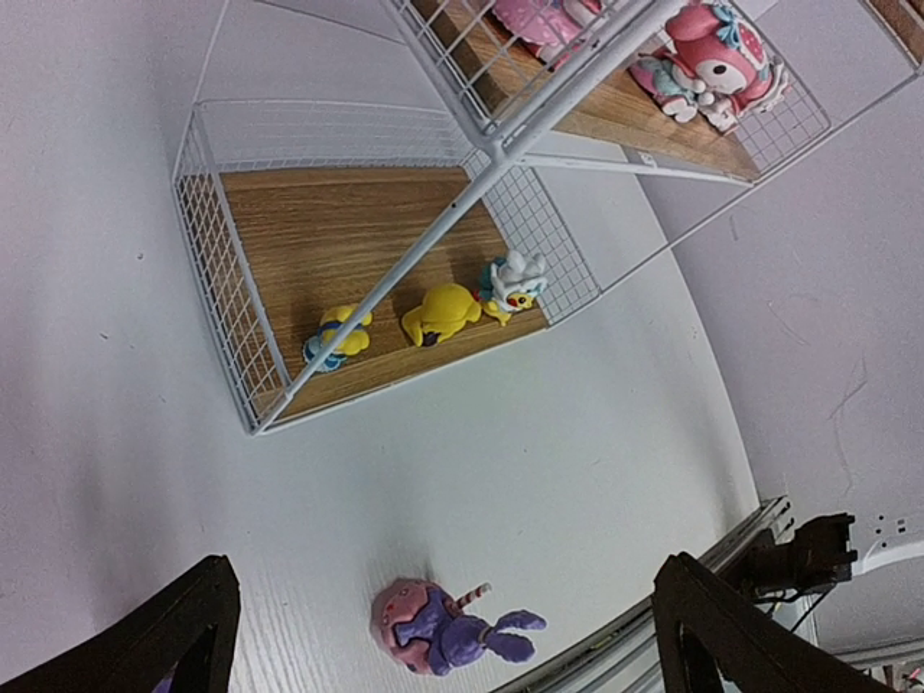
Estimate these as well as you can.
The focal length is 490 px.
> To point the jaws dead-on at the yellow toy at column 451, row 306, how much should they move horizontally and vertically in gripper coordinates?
Right 0.001 m, then down 0.035 m
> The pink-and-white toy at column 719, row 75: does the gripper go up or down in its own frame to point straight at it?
Up
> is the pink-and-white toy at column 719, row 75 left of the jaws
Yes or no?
No
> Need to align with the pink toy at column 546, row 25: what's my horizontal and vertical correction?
Right 0.027 m, then up 0.116 m
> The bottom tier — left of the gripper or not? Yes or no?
Yes
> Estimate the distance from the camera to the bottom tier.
0.358 m
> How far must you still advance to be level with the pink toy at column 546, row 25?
0.078 m
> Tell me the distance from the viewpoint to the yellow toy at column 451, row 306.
0.331 m
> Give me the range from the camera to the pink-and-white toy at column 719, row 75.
0.158 m
